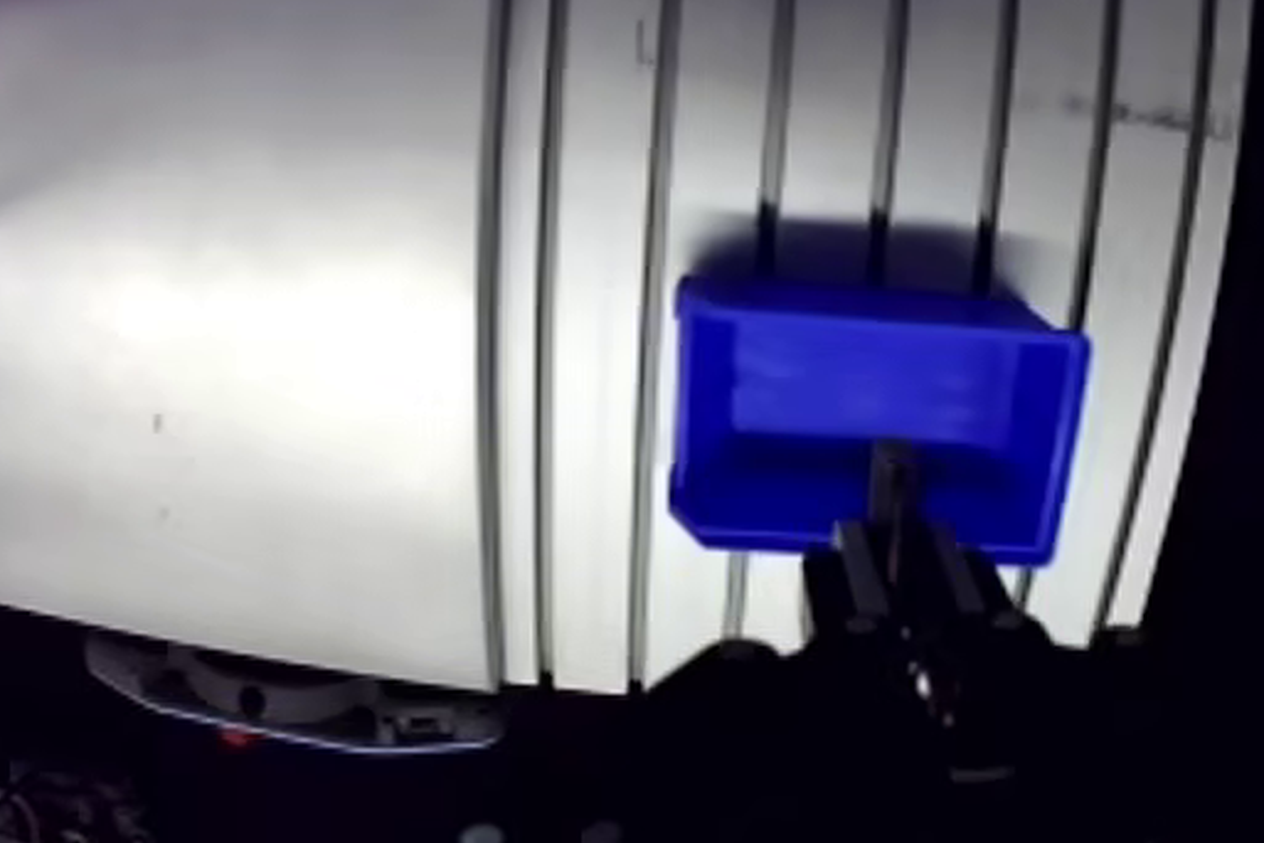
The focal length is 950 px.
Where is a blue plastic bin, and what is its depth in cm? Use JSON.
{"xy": [824, 370], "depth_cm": 43.8}
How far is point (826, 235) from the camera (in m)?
0.417
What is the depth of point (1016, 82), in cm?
38.5
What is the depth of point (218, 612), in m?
0.486
